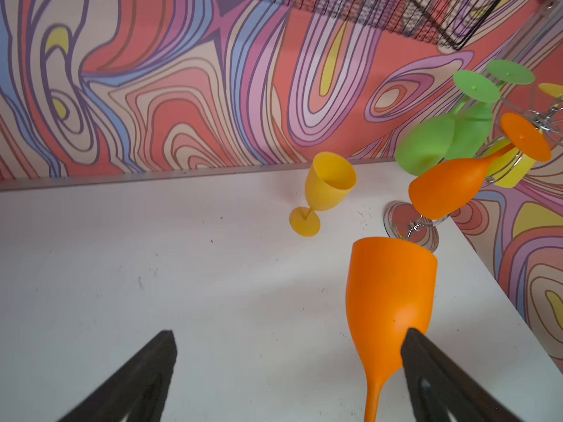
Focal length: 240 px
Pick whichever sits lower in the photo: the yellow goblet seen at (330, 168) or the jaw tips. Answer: the jaw tips
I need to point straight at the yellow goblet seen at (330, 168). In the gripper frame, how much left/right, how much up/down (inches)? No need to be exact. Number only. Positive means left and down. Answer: (-4, 2)
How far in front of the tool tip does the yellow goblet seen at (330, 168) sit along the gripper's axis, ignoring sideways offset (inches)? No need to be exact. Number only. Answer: 15
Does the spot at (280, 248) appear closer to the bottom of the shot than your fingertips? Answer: no
